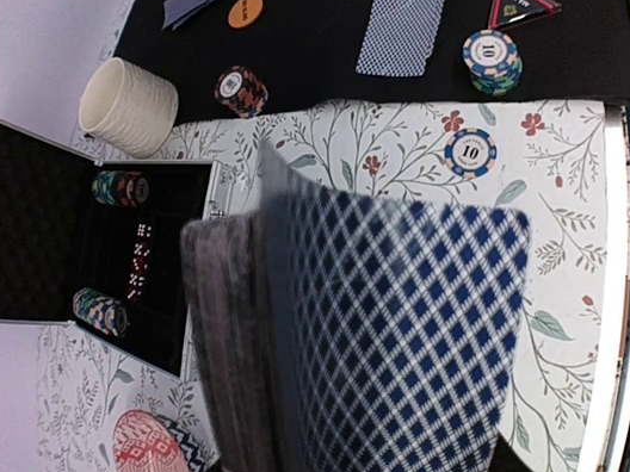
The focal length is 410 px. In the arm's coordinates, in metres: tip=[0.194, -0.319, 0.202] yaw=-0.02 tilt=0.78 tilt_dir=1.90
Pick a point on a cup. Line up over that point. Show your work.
Cup: at (128, 107)
Going straight down, the gripper lands at: (460, 338)
Error right in the image ≈ -0.308 m
Error up in the image ≈ 0.212 m
Image right, in the arm's axes = (cos(yaw), sin(yaw)) = (cos(-0.02), sin(-0.02)) = (1.000, -0.020)
Image up, in the arm's axes = (-sin(yaw), cos(yaw)) = (0.020, 1.000)
Move = error right · image right + error up · image up = -0.308 · (1.000, -0.020) + 0.212 · (0.020, 1.000) = (-0.304, 0.218) m
Goal = tip + move = (0.194, -0.319) + (-0.304, 0.218) = (-0.110, -0.101) m
Length of the move = √((-0.304)² + 0.218²) = 0.374 m
Lined up already (within 0.02 m)? 0.374 ≥ 0.02, so no
